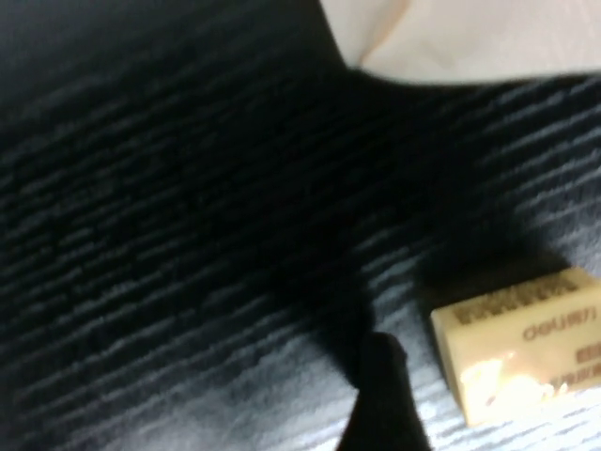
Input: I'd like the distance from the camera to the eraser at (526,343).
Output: 0.108m
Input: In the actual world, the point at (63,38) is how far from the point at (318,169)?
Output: 0.055m
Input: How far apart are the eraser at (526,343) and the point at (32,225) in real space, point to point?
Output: 0.099m
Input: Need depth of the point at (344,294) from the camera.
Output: 0.120m
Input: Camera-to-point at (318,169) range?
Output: 0.114m
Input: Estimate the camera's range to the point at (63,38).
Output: 0.108m
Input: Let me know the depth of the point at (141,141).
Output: 0.112m
